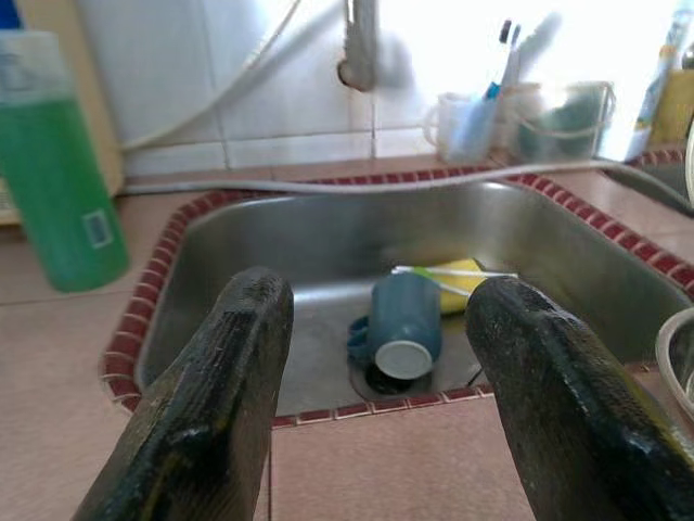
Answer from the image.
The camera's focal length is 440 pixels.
Does the blue mug measure wider than 4cm across? Reply YES or NO. -> YES
Measure the blue mug for me, longest side. Measure in cm. -> about 11.4cm
